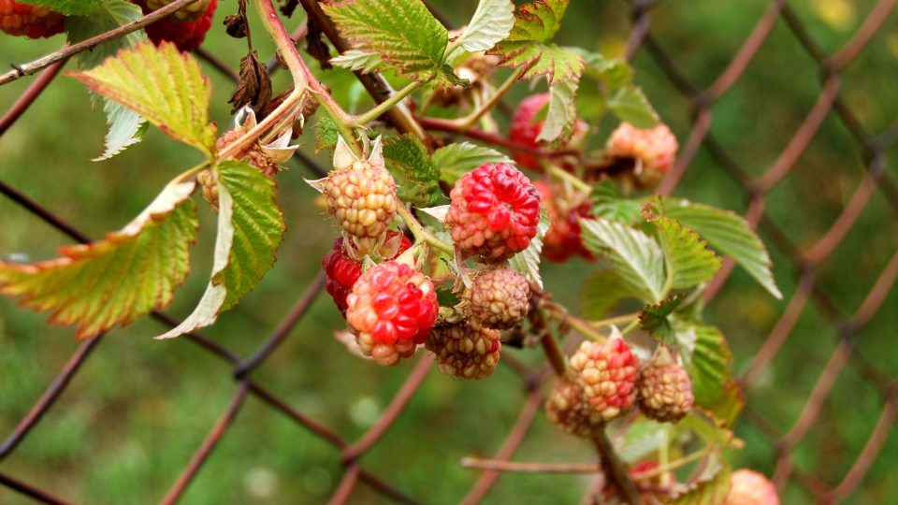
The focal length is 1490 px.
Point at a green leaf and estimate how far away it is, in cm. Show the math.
Location: (238, 242)
Opposite edges: (209, 324), (259, 171)
Apparent size = √((259 − 209)² + (324 − 171)²) = 161 px
True size ≈ 2.8 cm
Distance from the camera = focal length × true size / apparent size = 1490 × 2.8 / 161 = 25.9 cm
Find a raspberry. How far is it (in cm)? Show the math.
Location: (391, 310)
Opposite edges: (378, 362), (402, 264)
Apparent size = √((402 − 378)² + (362 − 264)²) = 101 px
True size ≈ 1.7 cm
Distance from the camera = focal length × true size / apparent size = 1490 × 1.7 / 101 = 25.1 cm
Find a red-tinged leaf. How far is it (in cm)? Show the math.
Location: (159, 91)
Opposite edges: (105, 61), (213, 124)
Apparent size = √((213 − 105)² + (124 − 61)²) = 125 px
True size ≈ 2.1 cm
Distance from the camera = focal length × true size / apparent size = 1490 × 2.1 / 125 = 25.0 cm
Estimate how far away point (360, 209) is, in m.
0.259
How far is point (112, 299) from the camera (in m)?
0.245
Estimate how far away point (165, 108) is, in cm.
25.0
